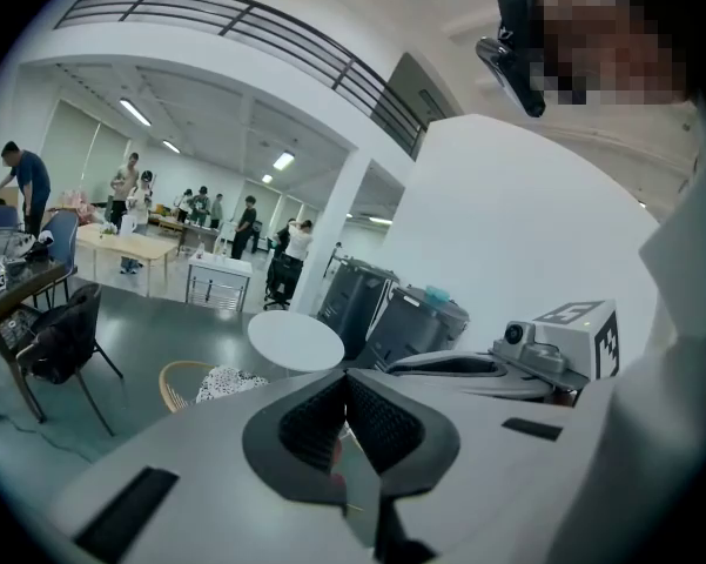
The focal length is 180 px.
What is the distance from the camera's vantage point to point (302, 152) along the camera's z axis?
115.72 inches

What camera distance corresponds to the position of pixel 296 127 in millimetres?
2163

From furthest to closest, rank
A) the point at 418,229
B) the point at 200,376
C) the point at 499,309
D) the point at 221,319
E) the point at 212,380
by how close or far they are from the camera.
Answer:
the point at 418,229
the point at 221,319
the point at 499,309
the point at 200,376
the point at 212,380

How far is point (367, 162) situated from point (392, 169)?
48.3 cm

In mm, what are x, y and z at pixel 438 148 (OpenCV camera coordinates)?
(1319, -2022, 2193)

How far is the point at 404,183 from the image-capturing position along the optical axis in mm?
2575

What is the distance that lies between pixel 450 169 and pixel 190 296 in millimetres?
3762

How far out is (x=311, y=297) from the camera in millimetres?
2429

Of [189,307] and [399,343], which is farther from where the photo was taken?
[189,307]

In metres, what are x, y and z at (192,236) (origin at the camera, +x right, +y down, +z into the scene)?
(-3.818, -1.080, 3.273)

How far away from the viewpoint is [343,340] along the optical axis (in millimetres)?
1898

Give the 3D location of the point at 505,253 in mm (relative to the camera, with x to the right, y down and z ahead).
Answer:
(1483, -276, 1426)

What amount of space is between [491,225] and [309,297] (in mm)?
2362

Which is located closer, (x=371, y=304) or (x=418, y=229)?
(x=371, y=304)

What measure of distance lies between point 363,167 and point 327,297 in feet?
5.78

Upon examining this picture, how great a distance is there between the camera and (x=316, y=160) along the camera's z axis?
3152 mm

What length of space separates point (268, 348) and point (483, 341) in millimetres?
1790

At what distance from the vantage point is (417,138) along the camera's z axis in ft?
8.21

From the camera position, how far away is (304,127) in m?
2.13

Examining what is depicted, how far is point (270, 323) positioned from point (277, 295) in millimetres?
2108

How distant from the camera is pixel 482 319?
1.50 m

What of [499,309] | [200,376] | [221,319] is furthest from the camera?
[221,319]

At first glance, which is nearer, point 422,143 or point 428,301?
point 428,301
